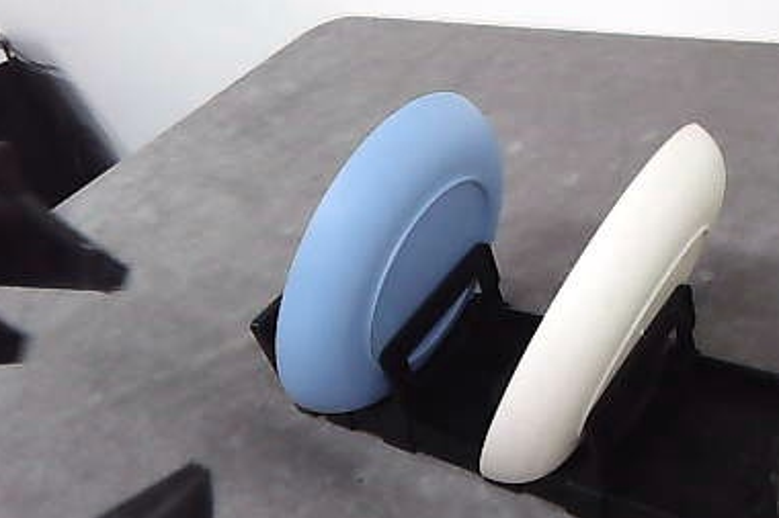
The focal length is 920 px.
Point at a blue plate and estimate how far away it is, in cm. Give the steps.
Pixel: (411, 201)
Opposite edges: (288, 392), (478, 113)
Apparent size = √((478 - 288)² + (392 - 113)²) = 338 px
Actual size ≈ 18.4 cm
Depth = focal length × actual size / apparent size = 920 × 18.4 / 338 = 50.1 cm
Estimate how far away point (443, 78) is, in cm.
92.3
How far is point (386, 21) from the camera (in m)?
1.078
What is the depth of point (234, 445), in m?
0.597
